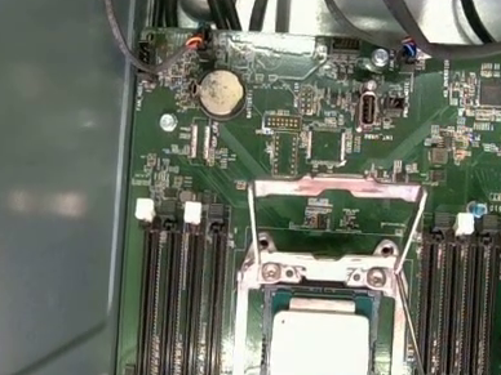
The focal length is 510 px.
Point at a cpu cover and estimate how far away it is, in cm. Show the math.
Position in the image: (333, 183)
Edge pixels: (254, 185), (418, 190)
Apparent size = sqrt((418 - 254)**2 + (190 - 185)**2) = 164 px
Physical size ~ 7.4 cm
Depth = focal length * physical size / apparent size = 510 * 7.4 / 164 = 23.0 cm
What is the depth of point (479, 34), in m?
0.24
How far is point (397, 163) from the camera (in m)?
0.23
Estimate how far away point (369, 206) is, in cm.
23.1
